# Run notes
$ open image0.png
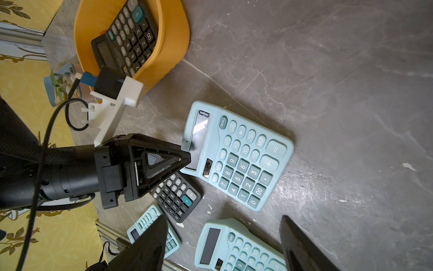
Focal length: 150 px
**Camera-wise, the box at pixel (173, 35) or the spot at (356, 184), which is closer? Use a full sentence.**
Of the two, the box at pixel (173, 35) and the spot at (356, 184), the one nearest the camera is the spot at (356, 184).

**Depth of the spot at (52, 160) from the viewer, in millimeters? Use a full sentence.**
In camera coordinates, the spot at (52, 160) has a depth of 171 mm.

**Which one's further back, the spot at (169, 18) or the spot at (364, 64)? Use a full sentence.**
Ranking the spot at (169, 18) and the spot at (364, 64) by depth, the farther comes out as the spot at (169, 18).

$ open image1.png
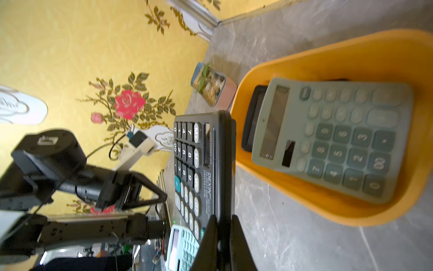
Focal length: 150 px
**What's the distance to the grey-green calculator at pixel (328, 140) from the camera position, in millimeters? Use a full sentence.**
The range from the camera to the grey-green calculator at pixel (328, 140) is 182 mm.

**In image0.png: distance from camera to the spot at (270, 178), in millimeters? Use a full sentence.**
The spot at (270, 178) sits 208 mm from the camera.

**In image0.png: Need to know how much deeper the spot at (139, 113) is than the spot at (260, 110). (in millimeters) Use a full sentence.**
Along the optical axis, the spot at (139, 113) is offset behind the spot at (260, 110) by 147 mm.

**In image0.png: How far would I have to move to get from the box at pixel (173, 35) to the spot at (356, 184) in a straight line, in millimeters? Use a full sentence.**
The segment joining the box at pixel (173, 35) and the spot at (356, 184) has a length of 282 mm.

